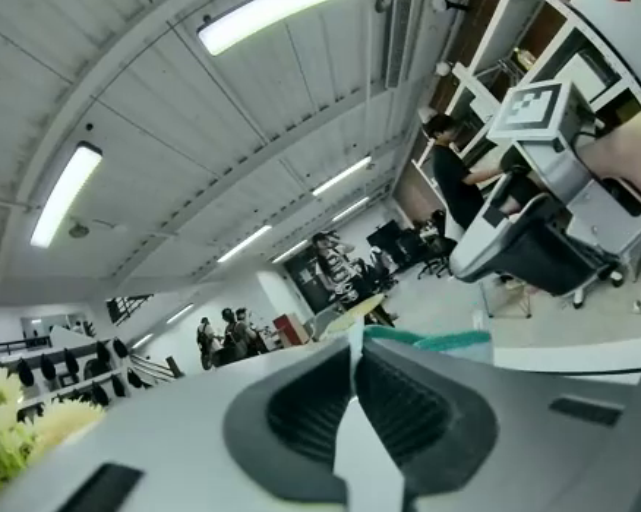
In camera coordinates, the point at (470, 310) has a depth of 1.99 m.
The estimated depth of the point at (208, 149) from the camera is 2.13 m.
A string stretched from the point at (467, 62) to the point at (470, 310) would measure 2.92 m.
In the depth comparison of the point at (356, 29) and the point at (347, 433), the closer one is the point at (347, 433).
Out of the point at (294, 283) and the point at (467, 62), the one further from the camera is the point at (294, 283).
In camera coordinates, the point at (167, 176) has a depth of 2.11 m.
